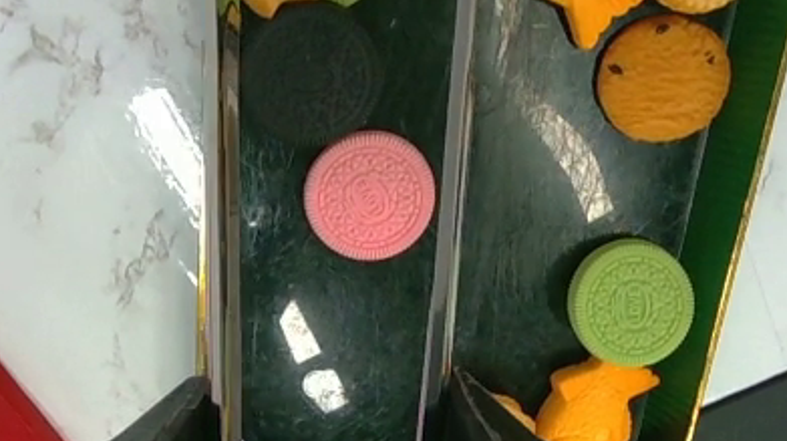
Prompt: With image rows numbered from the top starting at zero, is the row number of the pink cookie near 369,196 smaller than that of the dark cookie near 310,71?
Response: No.

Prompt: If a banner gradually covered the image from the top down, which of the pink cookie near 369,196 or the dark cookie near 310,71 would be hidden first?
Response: The dark cookie.

